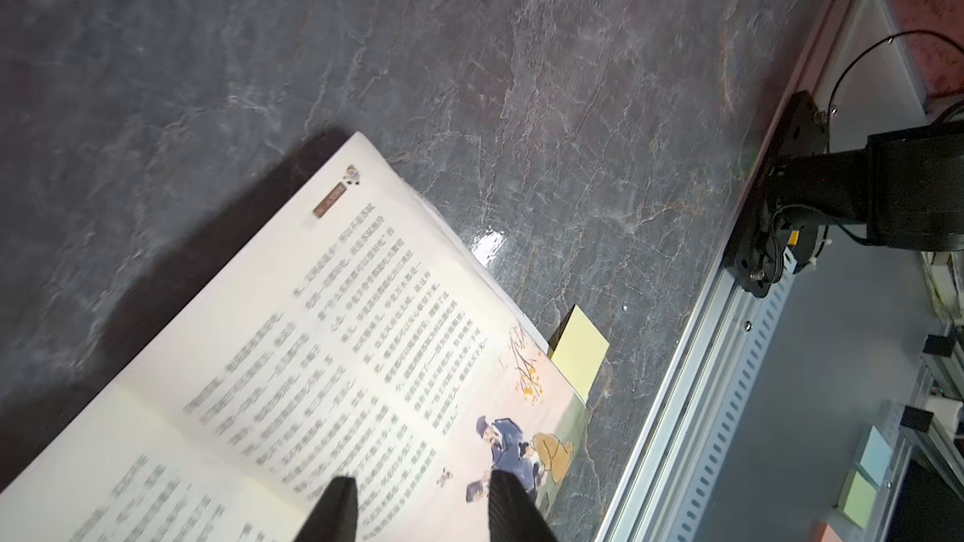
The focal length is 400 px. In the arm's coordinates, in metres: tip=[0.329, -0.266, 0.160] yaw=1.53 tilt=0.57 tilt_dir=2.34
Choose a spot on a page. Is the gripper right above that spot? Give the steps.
Page: pixel (339, 360)
Spot straight below the gripper: (330, 358)
Offset right in the image ≈ 0.004 m
Offset up in the image ≈ -0.002 m
Image right, in the arm's axes = (cos(yaw), sin(yaw)) = (cos(1.53), sin(1.53)) = (0.041, 0.999)
Image up, in the arm's axes = (-sin(yaw), cos(yaw)) = (-0.999, 0.041)
Move = offset right × image right + offset up × image up = 0.004 × (0.041, 0.999) + (-0.002) × (-0.999, 0.041) = (0.002, 0.004) m
New position = tip + move = (0.329, -0.266) + (0.002, 0.004) = (0.331, -0.262) m
Length of the move = √(0.002² + 0.004²) = 0.004 m
Lined up (within 0.02 m)? 0.004 < 0.02, so yes
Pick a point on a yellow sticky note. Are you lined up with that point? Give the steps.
Yellow sticky note: pixel (579, 352)
Spot straight below the gripper: (330, 358)
Offset right in the image ≈ 0.197 m
Offset up in the image ≈ -0.027 m
Image right, in the arm's axes = (cos(yaw), sin(yaw)) = (cos(1.53), sin(1.53)) = (0.041, 0.999)
Image up, in the arm's axes = (-sin(yaw), cos(yaw)) = (-0.999, 0.041)
Move = offset right × image right + offset up × image up = 0.197 × (0.041, 0.999) + (-0.027) × (-0.999, 0.041) = (0.035, 0.196) m
New position = tip + move = (0.329, -0.266) + (0.035, 0.196) = (0.364, -0.070) m
Length of the move = √(0.035² + 0.196²) = 0.199 m
Lined up (within 0.02 m)? 0.199 ≥ 0.02, so no
